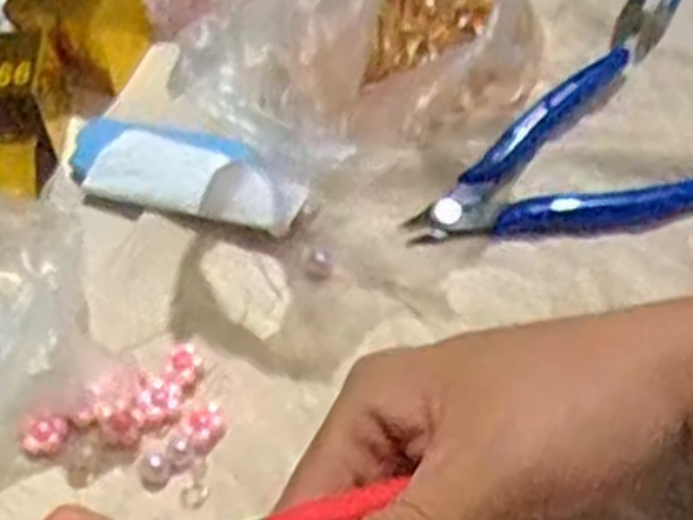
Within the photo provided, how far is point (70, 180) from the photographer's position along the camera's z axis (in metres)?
0.450

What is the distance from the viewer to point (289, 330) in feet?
1.329

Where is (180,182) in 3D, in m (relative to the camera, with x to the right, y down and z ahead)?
(-0.065, -0.030, 0.431)

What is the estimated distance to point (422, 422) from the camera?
28.5cm

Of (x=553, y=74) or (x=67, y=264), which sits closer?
(x=67, y=264)

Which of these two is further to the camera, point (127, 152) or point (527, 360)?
point (127, 152)

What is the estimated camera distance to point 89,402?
0.389 m

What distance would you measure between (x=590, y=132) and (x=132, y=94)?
19.3 cm

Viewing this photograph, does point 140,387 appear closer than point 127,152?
Yes

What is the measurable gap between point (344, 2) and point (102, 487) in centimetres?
19.4

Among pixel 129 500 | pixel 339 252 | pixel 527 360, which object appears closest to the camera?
pixel 527 360

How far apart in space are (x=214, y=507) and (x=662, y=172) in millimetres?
214

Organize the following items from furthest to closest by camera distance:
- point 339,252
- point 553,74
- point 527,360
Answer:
point 553,74 → point 339,252 → point 527,360

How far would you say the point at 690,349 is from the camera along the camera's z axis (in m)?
0.289

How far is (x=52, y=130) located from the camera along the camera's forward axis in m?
0.465

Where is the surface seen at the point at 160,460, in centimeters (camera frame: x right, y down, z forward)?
(-6.3, 6.8, 37.8)

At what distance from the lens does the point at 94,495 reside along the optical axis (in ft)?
1.247

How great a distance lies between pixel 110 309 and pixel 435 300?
12.0 cm

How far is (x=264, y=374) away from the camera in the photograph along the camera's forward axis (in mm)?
395

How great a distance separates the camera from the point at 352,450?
0.294 metres

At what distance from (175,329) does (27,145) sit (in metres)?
0.100

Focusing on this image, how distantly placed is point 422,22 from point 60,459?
0.780 ft

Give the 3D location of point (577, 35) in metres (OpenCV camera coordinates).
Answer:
(0.100, -0.097, 0.469)
